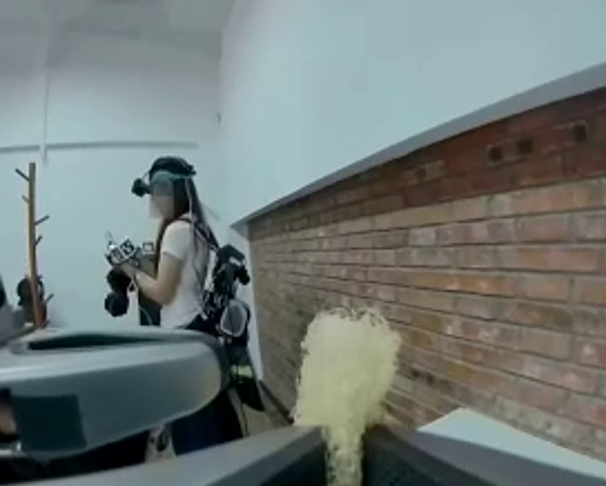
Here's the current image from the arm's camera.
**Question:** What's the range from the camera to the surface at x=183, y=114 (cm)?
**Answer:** 276.0 cm

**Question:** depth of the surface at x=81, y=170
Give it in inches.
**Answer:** 96.2 in

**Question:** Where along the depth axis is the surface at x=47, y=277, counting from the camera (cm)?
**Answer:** 230.5 cm

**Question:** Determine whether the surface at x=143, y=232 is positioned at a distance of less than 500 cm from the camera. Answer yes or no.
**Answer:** yes

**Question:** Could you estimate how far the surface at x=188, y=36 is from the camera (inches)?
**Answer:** 108.6 in

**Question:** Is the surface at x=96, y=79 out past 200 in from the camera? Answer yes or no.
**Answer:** no

